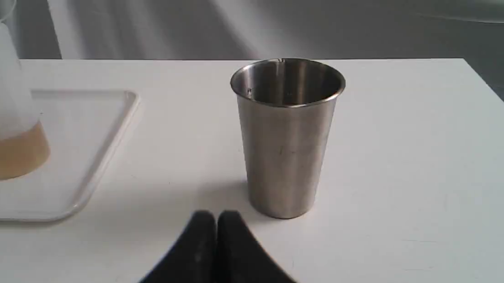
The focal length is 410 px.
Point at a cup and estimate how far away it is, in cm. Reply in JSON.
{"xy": [287, 89], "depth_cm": 37.0}
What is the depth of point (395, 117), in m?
0.53
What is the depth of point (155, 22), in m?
1.05
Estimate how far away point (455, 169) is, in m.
0.43
